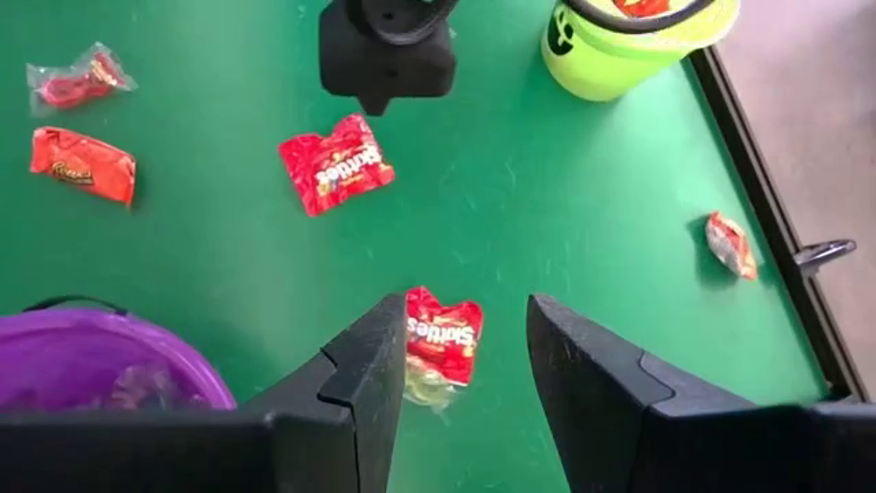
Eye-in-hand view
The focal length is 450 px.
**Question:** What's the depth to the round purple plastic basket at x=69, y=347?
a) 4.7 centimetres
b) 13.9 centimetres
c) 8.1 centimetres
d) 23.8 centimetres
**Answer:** d

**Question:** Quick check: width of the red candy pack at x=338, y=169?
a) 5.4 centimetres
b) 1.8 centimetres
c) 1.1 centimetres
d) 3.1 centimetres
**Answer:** a

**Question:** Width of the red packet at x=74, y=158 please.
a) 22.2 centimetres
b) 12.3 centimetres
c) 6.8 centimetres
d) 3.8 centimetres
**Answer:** d

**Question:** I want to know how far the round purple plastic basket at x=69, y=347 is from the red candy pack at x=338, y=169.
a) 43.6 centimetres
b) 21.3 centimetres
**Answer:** b

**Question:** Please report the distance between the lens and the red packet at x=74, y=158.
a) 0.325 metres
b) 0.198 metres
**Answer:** a

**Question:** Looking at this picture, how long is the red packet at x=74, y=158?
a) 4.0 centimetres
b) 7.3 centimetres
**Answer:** b

